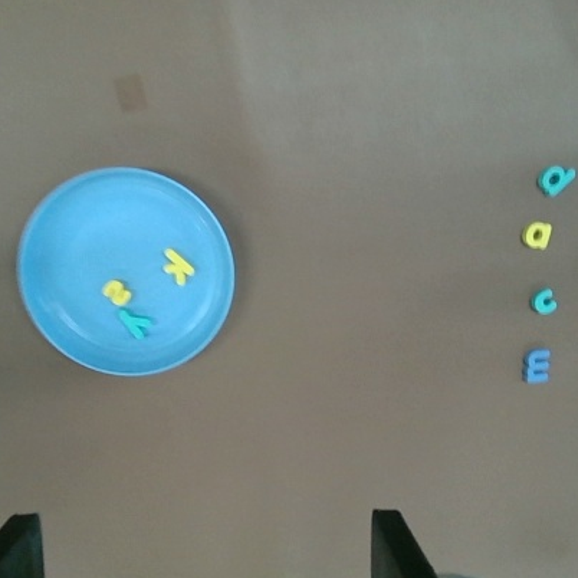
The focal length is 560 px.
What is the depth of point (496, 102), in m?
0.526
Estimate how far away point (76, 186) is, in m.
0.500
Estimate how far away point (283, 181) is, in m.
0.531
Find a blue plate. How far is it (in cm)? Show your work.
Position in the image: (127, 260)
Endpoints: (17, 271), (233, 271)
Apparent size = 233 - 17 = 216 px
Actual size ≈ 19.9 cm
Distance from the camera = focal length * actual size / apparent size = 560 * 19.9 / 216 = 51.6 cm
